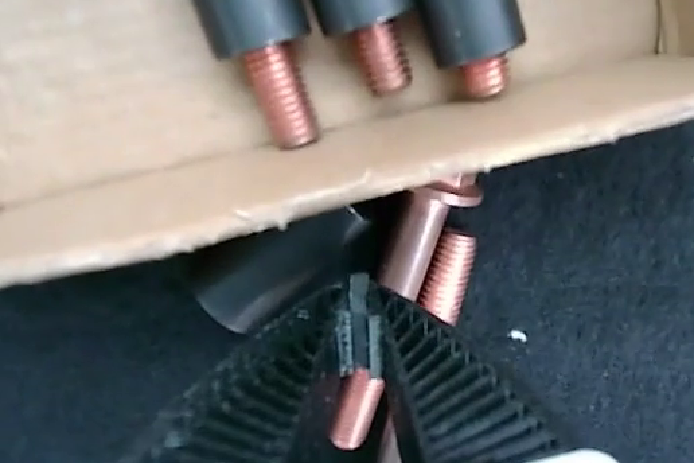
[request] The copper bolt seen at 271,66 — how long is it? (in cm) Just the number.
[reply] 2.1
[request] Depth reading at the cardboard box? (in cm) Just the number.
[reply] 13.4
